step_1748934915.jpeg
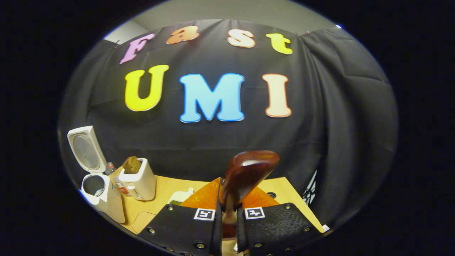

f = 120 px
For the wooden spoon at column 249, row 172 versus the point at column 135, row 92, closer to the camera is the wooden spoon at column 249, row 172.
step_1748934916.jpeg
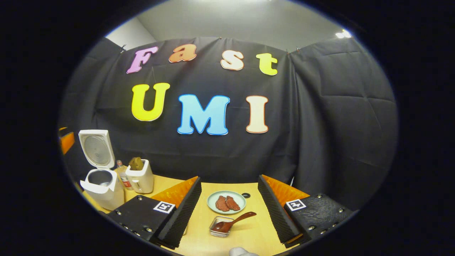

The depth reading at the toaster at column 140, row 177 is 15 in.
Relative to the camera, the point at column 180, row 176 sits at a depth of 29 in.
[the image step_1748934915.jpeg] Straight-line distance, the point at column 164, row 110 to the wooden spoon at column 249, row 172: 25 in.
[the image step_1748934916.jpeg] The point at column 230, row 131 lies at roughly 31 in from the camera.
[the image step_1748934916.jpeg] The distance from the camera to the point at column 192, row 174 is 30 in.
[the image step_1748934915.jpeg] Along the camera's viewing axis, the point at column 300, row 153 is 25 in out.
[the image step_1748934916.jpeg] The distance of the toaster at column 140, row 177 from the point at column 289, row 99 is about 46 in.
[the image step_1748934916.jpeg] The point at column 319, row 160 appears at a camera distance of 21 in.
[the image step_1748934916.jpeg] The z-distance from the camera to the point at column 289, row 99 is 32 in.
